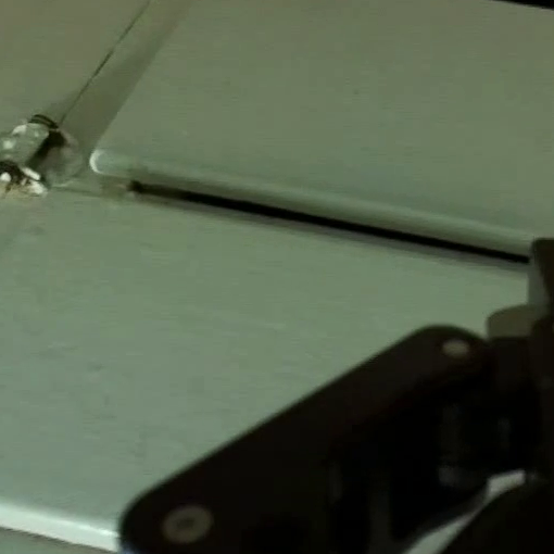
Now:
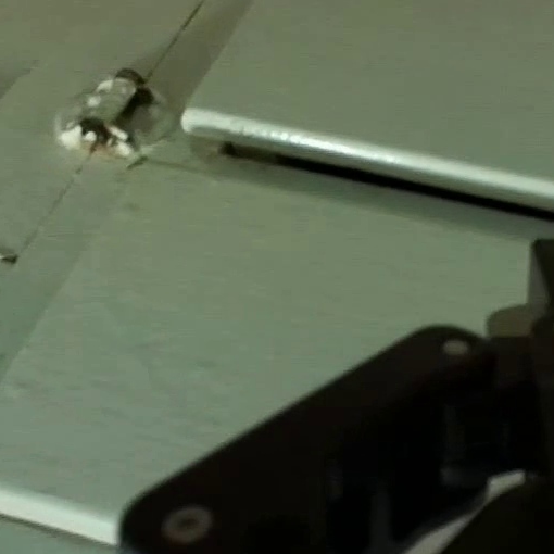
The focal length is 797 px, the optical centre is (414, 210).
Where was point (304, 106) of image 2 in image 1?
[203, 147]
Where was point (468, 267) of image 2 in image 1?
[346, 287]
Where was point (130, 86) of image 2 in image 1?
[43, 130]
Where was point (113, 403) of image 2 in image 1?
[23, 416]
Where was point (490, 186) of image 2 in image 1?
[368, 215]
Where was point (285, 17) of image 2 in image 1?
[188, 66]
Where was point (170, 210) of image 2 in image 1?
[78, 242]
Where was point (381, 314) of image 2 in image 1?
[268, 330]
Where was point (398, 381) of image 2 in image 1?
on the gripper
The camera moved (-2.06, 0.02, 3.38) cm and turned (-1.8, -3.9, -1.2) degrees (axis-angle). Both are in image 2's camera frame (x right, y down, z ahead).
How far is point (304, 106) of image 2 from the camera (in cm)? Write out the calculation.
In image 1: (203, 147)
Lens distortion: small
Without the rotation = (203, 147) rotated by (1.8, 3.9, 1.2) degrees = (261, 119)
Parallax in x = 261 - 304 = -43 px
Pixels from centre = 261 - 414 = -153 px
Depth = (focal length × move right - pixels from centre × move ahead) / parallax = (797 × (-2.06) - (-153) × 3.38) / (-43) = (-1641.82 - (-517.14)) / (-43) = -1124.68 / (-43) = 26.2 cm
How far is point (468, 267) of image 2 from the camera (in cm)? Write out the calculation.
In image 1: (346, 287)
Lens distortion: small
Without the rotation = (346, 287) rotated by (1.8, 3.9, 1.2) degrees = (399, 261)
Parallax in x = 399 - 468 = -69 px
Pixels from centre = 399 - 414 = -15 px
Depth = (focal length × move right - pixels from centre × move ahead) / parallax = (797 × (-2.06) - (-15) × 3.38) / (-69) = (-1641.82 - (-50.7)) / (-69) = -1591.12 / (-69) = 23.1 cm
